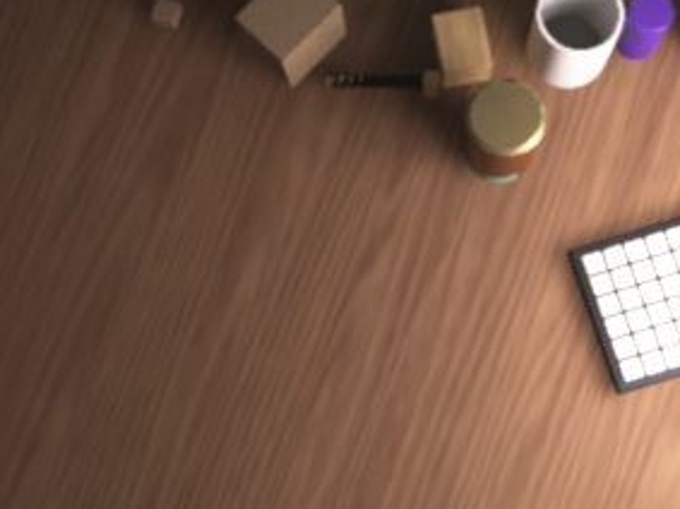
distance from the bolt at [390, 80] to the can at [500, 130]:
15.6 cm
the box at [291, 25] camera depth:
109.7 cm
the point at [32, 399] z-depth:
115.1 cm
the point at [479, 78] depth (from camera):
115.5 cm
